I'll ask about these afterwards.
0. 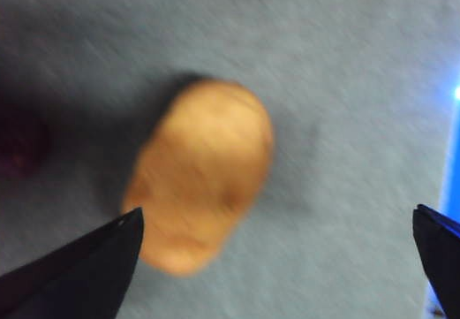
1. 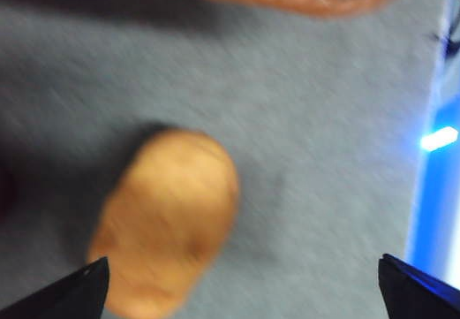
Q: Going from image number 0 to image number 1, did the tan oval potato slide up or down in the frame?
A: Down.
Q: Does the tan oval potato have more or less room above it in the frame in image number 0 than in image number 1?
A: Less.
